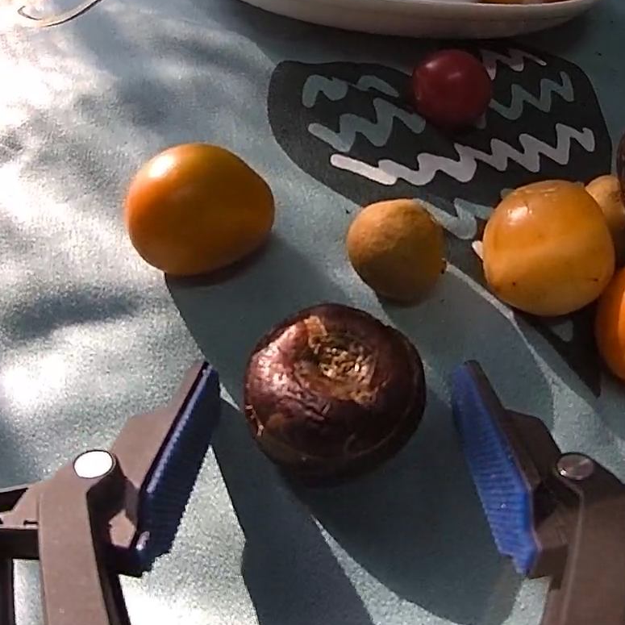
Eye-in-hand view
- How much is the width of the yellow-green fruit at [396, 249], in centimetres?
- Roughly 2.8 cm.
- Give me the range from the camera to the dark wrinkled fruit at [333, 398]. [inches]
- Roughly 4.0 in.
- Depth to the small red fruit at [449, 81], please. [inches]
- Roughly 6.7 in.
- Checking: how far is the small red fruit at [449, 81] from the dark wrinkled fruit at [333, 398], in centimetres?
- Roughly 12.2 cm.
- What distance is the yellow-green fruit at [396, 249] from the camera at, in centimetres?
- Roughly 12.7 cm.
